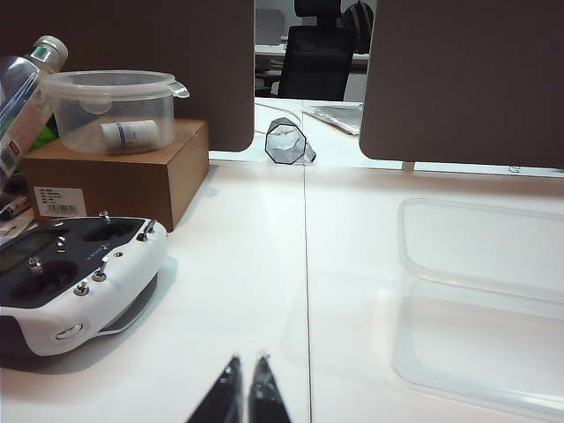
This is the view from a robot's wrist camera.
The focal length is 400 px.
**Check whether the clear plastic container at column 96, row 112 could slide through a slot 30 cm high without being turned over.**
yes

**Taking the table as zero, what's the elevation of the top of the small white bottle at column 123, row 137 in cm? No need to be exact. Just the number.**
12

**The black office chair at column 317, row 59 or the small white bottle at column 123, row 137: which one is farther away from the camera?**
black office chair

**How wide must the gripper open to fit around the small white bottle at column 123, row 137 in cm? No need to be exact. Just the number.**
4

